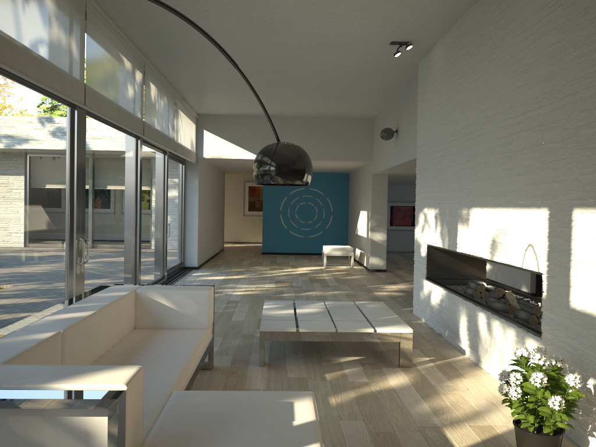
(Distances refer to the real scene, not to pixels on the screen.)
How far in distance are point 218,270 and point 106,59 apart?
5815 millimetres

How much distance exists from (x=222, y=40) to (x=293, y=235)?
27.8ft

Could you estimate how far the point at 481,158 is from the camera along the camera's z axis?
13.9 ft

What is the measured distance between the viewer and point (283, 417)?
2.19 meters

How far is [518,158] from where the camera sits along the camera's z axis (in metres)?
3.59

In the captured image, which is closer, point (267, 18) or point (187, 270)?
point (267, 18)

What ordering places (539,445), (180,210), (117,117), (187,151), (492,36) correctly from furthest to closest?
(180,210) > (187,151) > (117,117) > (492,36) > (539,445)

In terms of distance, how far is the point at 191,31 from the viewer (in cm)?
529

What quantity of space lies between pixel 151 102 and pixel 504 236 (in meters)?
4.71

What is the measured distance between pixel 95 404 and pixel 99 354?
57.1 inches

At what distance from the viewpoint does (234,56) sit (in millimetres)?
6165

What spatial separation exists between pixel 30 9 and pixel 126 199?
271 cm

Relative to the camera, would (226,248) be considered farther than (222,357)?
Yes

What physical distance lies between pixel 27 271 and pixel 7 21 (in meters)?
1.64

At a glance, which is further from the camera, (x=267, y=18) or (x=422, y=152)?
(x=422, y=152)

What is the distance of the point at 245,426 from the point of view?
82.7 inches

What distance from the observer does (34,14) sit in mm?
3489

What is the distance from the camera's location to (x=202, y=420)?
7.06 feet

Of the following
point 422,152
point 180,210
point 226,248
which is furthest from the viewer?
point 226,248

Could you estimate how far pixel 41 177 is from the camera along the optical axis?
12.4 feet

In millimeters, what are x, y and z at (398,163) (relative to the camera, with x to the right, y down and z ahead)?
(1550, -818, 7966)

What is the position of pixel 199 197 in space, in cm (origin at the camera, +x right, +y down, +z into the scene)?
(-196, -38, 1028)

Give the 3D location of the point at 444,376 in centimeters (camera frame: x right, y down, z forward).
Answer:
(111, 121, 391)
